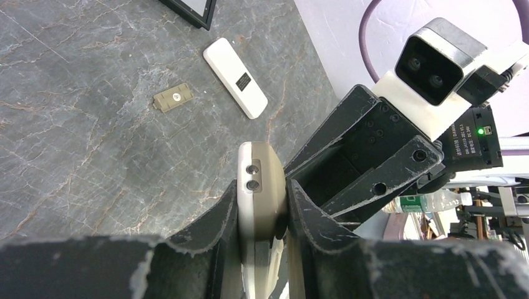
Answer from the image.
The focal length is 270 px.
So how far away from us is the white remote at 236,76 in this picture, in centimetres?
43.2 centimetres.
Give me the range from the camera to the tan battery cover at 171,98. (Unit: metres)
0.357 metres.
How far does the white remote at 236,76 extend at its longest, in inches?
5.3 inches.
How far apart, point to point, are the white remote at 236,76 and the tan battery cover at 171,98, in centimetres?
11.7 centimetres.
